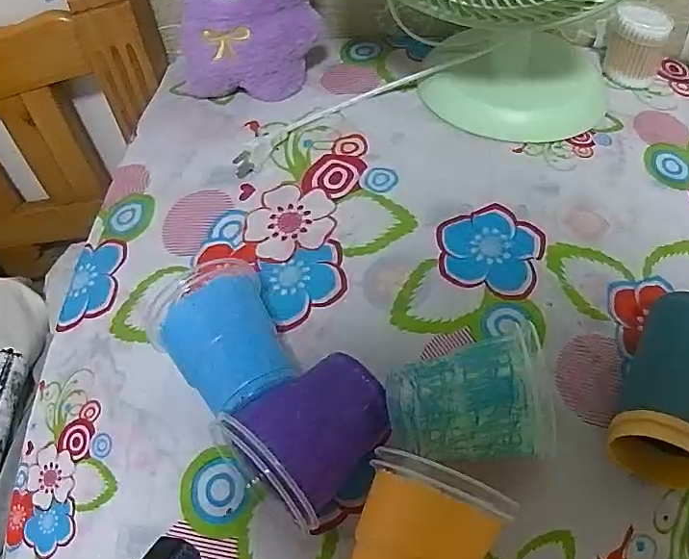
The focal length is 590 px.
- Report the depth value at the surface at x=603, y=172. In inches, please. A rough figure will do. Just the number.
= 17
- Report the depth value at the surface at x=445, y=156. In inches, please. A rough figure will do. Just the number.
= 18
- Report the depth value at the surface at x=248, y=95. In inches, please. A rough figure will do. Just the number.
= 22
- Report the depth value at the surface at x=497, y=61. In inches, please. A rough figure will do. Just the number.
= 19
